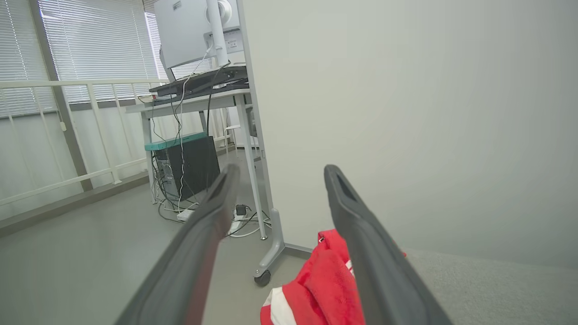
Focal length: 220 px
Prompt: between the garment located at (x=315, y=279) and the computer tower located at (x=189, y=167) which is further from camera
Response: The computer tower

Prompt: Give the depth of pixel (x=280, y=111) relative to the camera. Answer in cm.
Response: 83.8 cm

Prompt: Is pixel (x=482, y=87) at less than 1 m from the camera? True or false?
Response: True

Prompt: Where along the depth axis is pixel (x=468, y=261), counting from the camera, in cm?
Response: 38.4 cm

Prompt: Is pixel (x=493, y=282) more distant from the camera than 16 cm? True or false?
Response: True

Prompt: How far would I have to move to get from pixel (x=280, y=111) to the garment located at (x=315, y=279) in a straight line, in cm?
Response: 65.3 cm

